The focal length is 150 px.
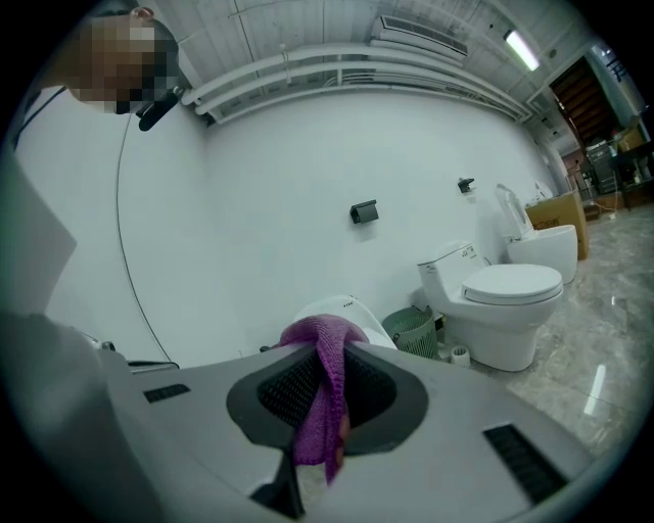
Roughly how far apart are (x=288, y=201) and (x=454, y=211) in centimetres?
141.5

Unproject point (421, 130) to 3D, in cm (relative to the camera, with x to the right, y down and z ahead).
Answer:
(96.1, -137.4, 116.1)

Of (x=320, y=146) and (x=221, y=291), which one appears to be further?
(x=320, y=146)

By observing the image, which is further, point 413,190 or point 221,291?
point 413,190

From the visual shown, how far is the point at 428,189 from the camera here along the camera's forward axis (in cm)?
111.8

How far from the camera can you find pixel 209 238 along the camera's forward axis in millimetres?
996

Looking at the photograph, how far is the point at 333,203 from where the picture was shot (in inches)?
43.00

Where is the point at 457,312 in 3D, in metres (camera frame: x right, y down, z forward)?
(0.661, 0.256, 0.639)

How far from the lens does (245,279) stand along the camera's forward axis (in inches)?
41.32

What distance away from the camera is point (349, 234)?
1.082 meters

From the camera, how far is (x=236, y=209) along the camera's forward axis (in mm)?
1078

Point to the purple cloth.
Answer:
(319, 403)

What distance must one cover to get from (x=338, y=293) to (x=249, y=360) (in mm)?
1003

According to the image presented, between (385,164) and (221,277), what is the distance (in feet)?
5.191

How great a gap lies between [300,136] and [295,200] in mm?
653

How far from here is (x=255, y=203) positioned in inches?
42.65

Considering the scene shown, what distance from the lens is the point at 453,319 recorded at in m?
0.737
